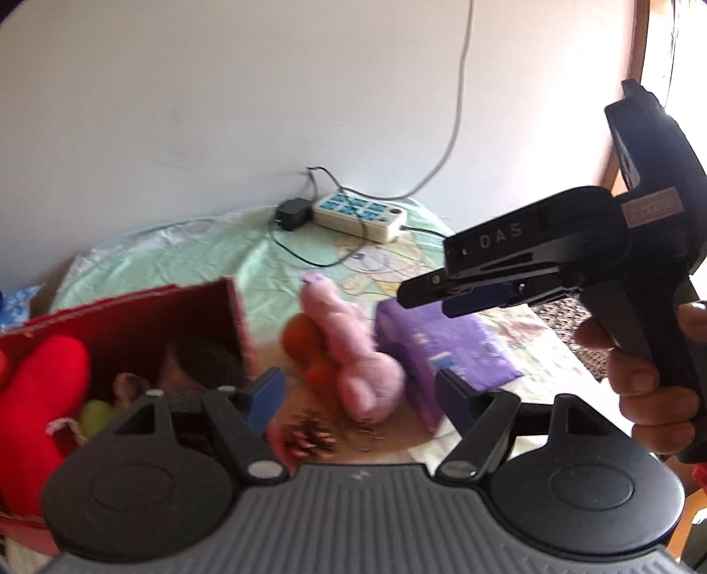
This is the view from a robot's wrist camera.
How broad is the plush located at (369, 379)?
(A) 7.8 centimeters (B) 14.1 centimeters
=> (A) 7.8 centimeters
